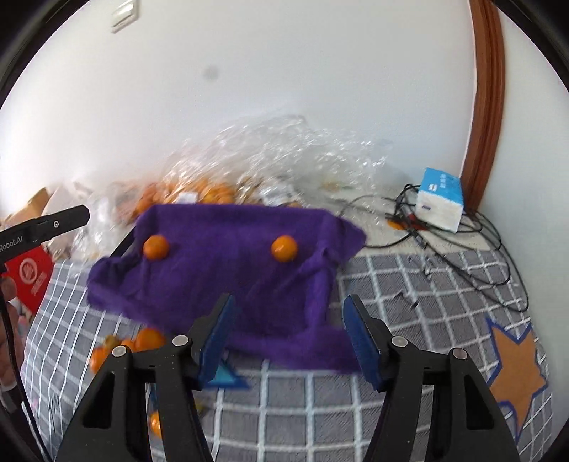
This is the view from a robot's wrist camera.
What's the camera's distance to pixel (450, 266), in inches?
Approximately 10.2 inches.

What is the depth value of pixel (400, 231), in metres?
Around 0.323 metres.

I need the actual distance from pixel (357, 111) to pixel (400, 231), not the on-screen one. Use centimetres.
Close to 24.9 centimetres.

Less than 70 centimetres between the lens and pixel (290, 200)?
yes

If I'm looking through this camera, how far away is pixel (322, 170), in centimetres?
Close to 36.8 centimetres.

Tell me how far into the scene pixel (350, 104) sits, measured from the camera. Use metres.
Approximately 0.354 metres.

